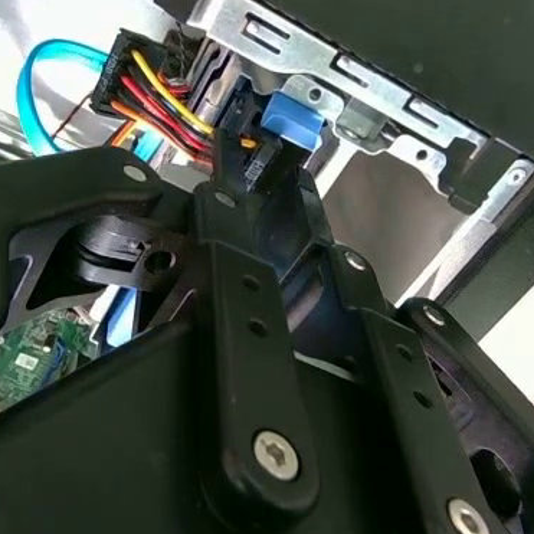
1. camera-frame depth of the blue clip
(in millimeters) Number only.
150
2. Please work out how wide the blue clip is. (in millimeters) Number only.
10
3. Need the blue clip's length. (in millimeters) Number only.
16
